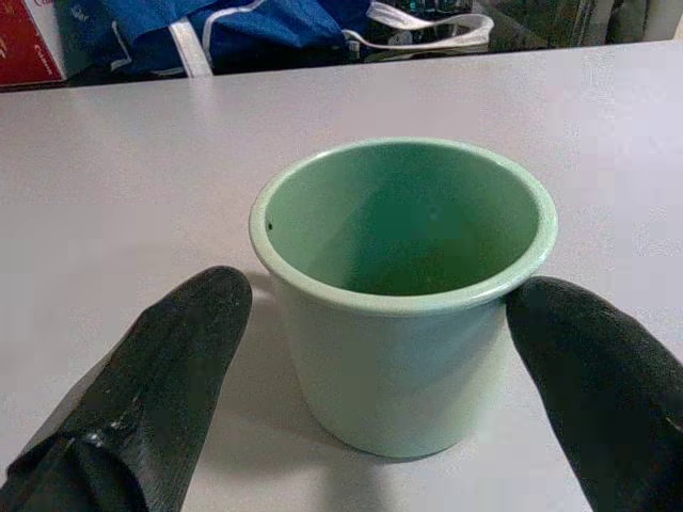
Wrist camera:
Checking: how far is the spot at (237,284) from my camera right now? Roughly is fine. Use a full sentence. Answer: In camera coordinates, the spot at (237,284) has a depth of 96 mm.
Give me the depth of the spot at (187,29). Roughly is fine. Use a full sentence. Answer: The distance between the lens and the spot at (187,29) is 491 mm.
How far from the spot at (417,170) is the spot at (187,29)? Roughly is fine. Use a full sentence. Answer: The spot at (417,170) lies at a distance from the spot at (187,29) of about 460 mm.
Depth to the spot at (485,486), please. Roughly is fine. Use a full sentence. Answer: The range from the camera to the spot at (485,486) is 139 mm.
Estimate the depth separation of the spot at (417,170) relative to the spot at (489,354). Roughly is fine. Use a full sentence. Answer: Relative to the camera, the spot at (417,170) is deeper than the spot at (489,354) by 32 mm.
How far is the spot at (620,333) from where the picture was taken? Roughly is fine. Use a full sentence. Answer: The camera sees the spot at (620,333) at a depth of 71 mm.
